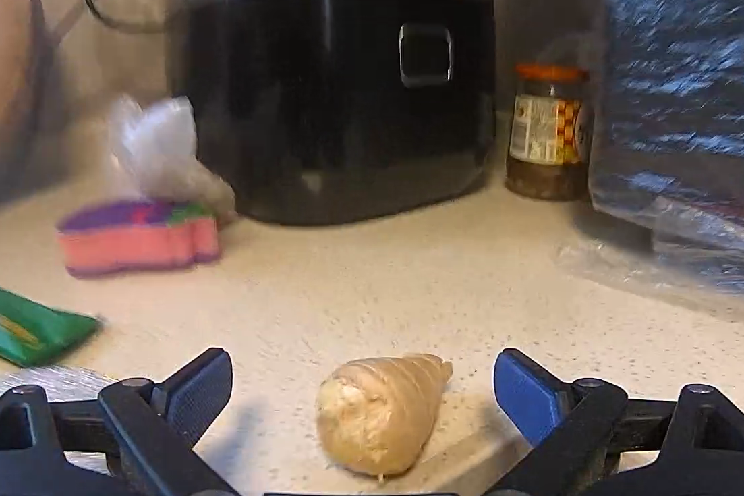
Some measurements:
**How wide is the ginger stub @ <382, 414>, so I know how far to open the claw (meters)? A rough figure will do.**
roughly 0.04m

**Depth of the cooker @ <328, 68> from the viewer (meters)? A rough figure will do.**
The camera is 0.32m from the cooker @ <328, 68>.

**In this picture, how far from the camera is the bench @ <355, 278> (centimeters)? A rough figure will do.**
That's 28cm.

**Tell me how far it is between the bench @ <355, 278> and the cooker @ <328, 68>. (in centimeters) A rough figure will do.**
I'd say 14cm.

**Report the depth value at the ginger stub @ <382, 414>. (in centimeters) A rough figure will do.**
I'd estimate 14cm.

